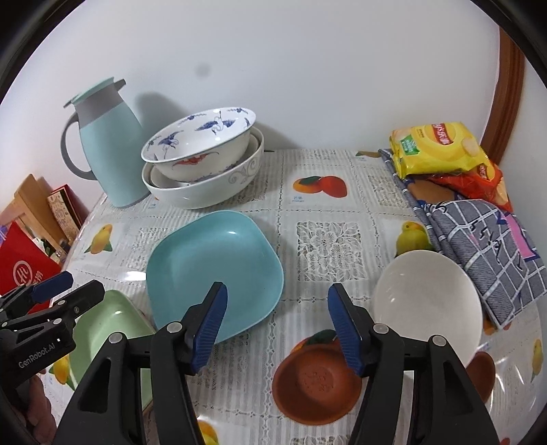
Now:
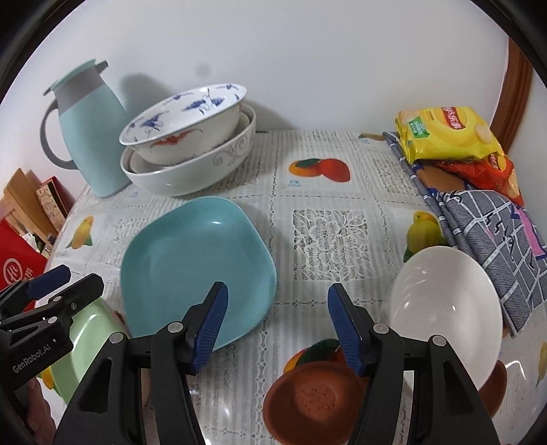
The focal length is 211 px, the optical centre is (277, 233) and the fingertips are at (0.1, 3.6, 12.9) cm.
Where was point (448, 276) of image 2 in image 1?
[429, 276]
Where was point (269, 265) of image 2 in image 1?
[278, 268]
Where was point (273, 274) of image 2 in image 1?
[281, 275]
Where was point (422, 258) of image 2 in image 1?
[404, 261]
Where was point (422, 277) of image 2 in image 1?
[405, 277]
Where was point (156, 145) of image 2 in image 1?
[178, 164]
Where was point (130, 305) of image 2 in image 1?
[154, 303]
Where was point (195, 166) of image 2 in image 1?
[212, 184]
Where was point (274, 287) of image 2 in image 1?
[281, 287]
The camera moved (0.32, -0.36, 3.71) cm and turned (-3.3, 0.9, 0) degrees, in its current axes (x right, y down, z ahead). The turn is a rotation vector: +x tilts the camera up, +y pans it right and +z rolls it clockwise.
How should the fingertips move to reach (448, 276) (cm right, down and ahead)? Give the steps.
In image 1: (429, 276)
Lens distortion: too large to triangulate
Estimated depth ≈ 13.4 cm
Right of the camera ≈ 14.5 cm
Down from the camera ≈ 3.6 cm
From the fingertips = (right, down, depth) − fingertips = (14.5, 3.6, 13.4) − (0.1, 3.6, 12.9) = (14.4, 0.0, 0.5) cm
Between the fingers? no
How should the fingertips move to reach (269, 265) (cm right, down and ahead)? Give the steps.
In image 1: (278, 268)
Lens distortion: small
With the camera's turn undone = (278, 268) rotated by (3.3, -0.9, 0) degrees = (275, 256)
Disparity in y = 256 − 265 = -9 px, too small to triangulate
Estimated depth ≈ 15.5 cm
Right of the camera = (x − centre x) × depth ÷ focal length = (269 − 277) × 15.5 ÷ 211 = -0.6 cm
Down from the camera = (y − centre y) × depth ÷ focal length = (265 − 233) × 15.5 ÷ 211 = 2.4 cm
From the fingertips = (right, down, depth) − fingertips = (-0.6, 2.4, 15.5) − (0.1, 3.6, 12.9) = (-0.7, -1.2, 2.6) cm
Between the fingers? no
